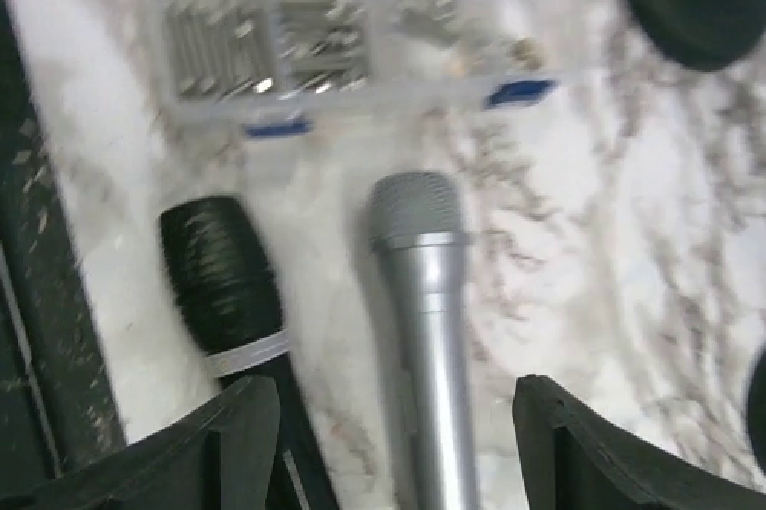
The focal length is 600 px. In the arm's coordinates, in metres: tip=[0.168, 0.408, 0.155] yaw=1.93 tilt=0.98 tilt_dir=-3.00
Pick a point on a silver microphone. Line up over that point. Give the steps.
Silver microphone: at (431, 385)
Where the gripper would land: (318, 375)
Error right in the picture: about 0.045 m
Error up in the picture: about -0.004 m
Picture right, in the arm's axes = (cos(yaw), sin(yaw)) = (cos(1.93), sin(1.93)) = (-0.352, 0.936)
Picture up, in the arm's axes = (-sin(yaw), cos(yaw)) = (-0.936, -0.352)
Move = error right * picture right + error up * picture up = 0.045 * (-0.352, 0.936) + (-0.004) * (-0.936, -0.352) = (-0.012, 0.044) m
Goal = tip + move = (0.168, 0.408) + (-0.012, 0.044) = (0.156, 0.452) m
Length of the move = sqrt((-0.012)^2 + 0.044^2) = 0.046 m
Lined up before the move (within 0.02 m)? 0.046 >= 0.02, so no
